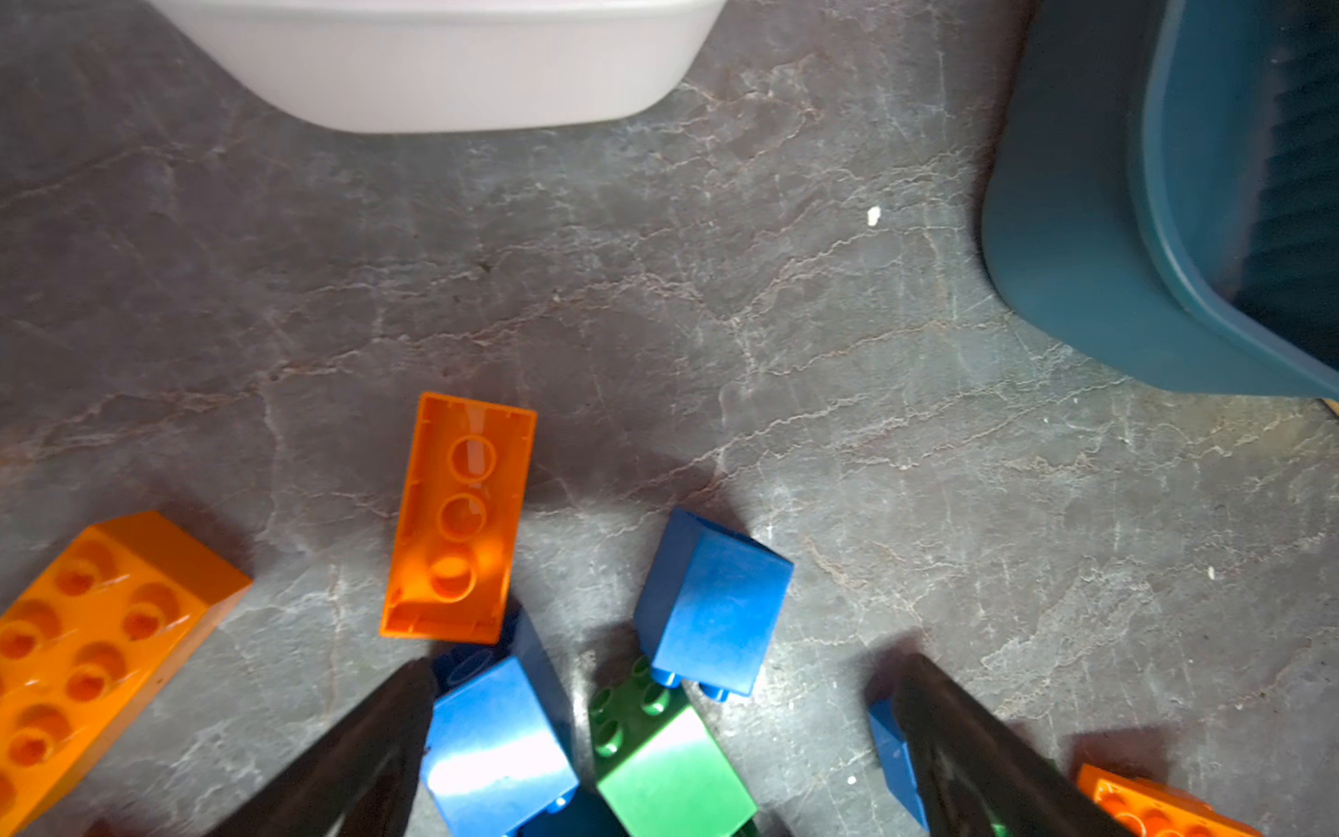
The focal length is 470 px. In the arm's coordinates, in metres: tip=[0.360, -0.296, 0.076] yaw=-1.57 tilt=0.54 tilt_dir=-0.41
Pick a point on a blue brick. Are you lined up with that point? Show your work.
Blue brick: at (713, 594)
Where the gripper would land: (614, 582)
Error right in the image ~ 0.024 m
Error up in the image ~ 0.003 m
Image right, in the arm's axes = (cos(yaw), sin(yaw)) = (cos(-1.57), sin(-1.57)) = (0.001, -1.000)
Image up, in the arm's axes = (-sin(yaw), cos(yaw)) = (1.000, 0.001)
Move = error right * image right + error up * image up = 0.024 * (0.001, -1.000) + 0.003 * (1.000, 0.001) = (0.003, -0.024) m
New position = tip + move = (0.360, -0.296) + (0.003, -0.024) = (0.363, -0.320) m
Distance to move = sqrt(0.003**2 + (-0.024)**2) = 0.024 m
Lined up (within 0.02 m)? 0.024 >= 0.02, so no
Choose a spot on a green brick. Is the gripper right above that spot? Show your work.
Green brick: at (671, 789)
Where the gripper would land: (614, 582)
Error right in the image ~ 0.012 m
Error up in the image ~ -0.047 m
Image right, in the arm's axes = (cos(yaw), sin(yaw)) = (cos(-1.57), sin(-1.57)) = (0.001, -1.000)
Image up, in the arm's axes = (-sin(yaw), cos(yaw)) = (1.000, 0.001)
Move = error right * image right + error up * image up = 0.012 * (0.001, -1.000) + (-0.047) * (1.000, 0.001) = (-0.047, -0.012) m
New position = tip + move = (0.360, -0.296) + (-0.047, -0.012) = (0.313, -0.308) m
Distance to move = sqrt((-0.047)**2 + (-0.012)**2) = 0.049 m
Lined up (within 0.02 m)? 0.049 >= 0.02, so no
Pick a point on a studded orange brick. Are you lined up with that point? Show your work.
Studded orange brick: at (1137, 809)
Where the gripper would land: (614, 582)
Error right in the image ~ 0.213 m
Error up in the image ~ -0.100 m
Image right, in the arm's axes = (cos(yaw), sin(yaw)) = (cos(-1.57), sin(-1.57)) = (0.001, -1.000)
Image up, in the arm's axes = (-sin(yaw), cos(yaw)) = (1.000, 0.001)
Move = error right * image right + error up * image up = 0.213 * (0.001, -1.000) + (-0.100) * (1.000, 0.001) = (-0.100, -0.213) m
New position = tip + move = (0.360, -0.296) + (-0.100, -0.213) = (0.260, -0.509) m
Distance to move = sqrt((-0.100)**2 + (-0.213)**2) = 0.235 m
Lined up (within 0.02 m)? 0.235 >= 0.02, so no
